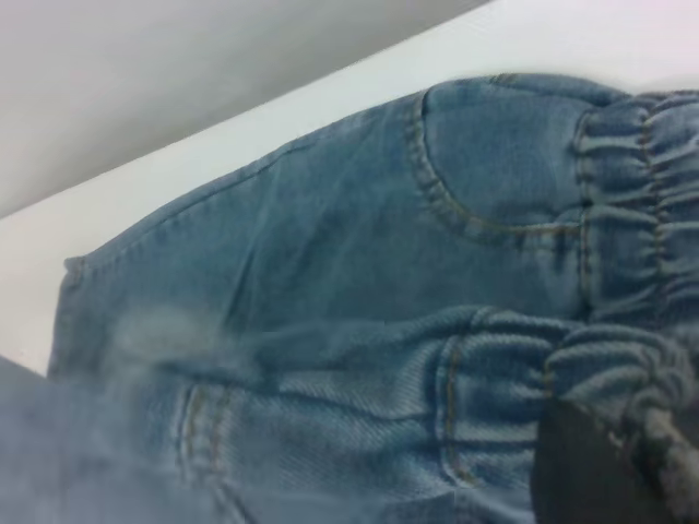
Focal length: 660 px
The point at <25, 336> or the point at <22, 16>, which one's closer? Answer: the point at <22, 16>
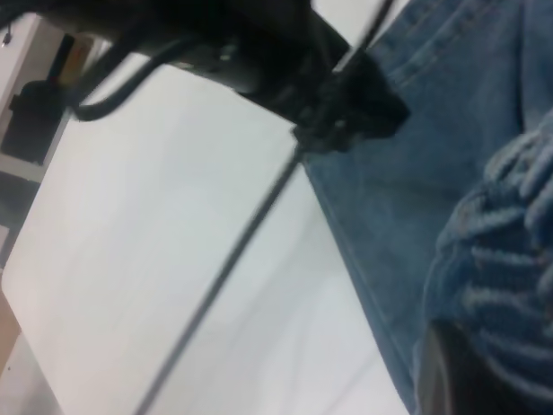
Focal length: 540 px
The point at <179, 317> or the point at <455, 166>, which one's closer? Answer: the point at <455, 166>
